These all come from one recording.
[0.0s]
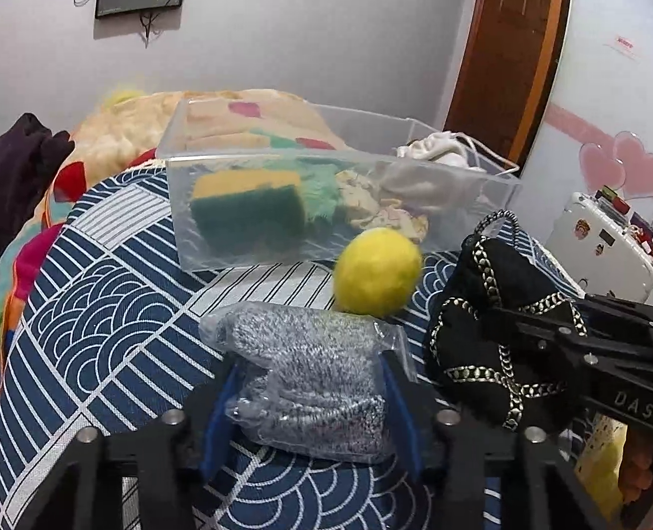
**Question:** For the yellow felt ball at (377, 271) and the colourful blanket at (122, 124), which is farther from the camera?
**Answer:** the colourful blanket

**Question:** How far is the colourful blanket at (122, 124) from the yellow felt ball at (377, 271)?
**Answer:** 70.6 cm

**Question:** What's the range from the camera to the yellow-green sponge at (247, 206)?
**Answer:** 15.0 cm

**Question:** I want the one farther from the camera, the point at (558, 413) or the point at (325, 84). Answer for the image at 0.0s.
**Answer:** the point at (325, 84)

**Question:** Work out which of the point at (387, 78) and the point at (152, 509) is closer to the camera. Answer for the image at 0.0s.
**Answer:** the point at (152, 509)

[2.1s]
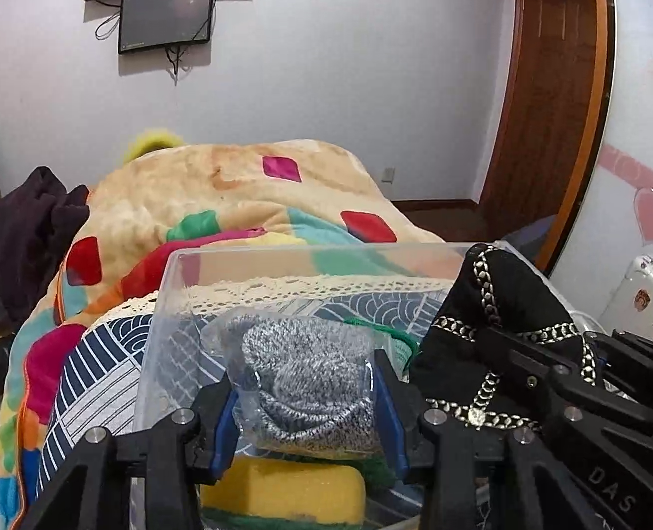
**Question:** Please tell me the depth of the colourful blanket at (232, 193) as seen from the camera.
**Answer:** 54.2 cm

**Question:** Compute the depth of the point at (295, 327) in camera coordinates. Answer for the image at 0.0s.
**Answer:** 10.9 cm

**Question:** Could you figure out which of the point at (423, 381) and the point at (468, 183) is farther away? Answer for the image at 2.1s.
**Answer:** the point at (468, 183)

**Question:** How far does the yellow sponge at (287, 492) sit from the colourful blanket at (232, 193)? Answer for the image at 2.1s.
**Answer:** 52.9 cm

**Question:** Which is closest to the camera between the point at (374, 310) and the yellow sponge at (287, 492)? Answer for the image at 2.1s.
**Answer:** the yellow sponge at (287, 492)

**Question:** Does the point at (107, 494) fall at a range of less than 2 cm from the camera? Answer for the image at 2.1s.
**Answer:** no

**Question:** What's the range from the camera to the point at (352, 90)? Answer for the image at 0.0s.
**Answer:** 164.4 cm

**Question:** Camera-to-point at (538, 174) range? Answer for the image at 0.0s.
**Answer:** 105.7 cm

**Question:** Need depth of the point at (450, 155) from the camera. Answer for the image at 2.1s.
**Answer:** 187.4 cm

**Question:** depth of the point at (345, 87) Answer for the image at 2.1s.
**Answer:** 136.6 cm

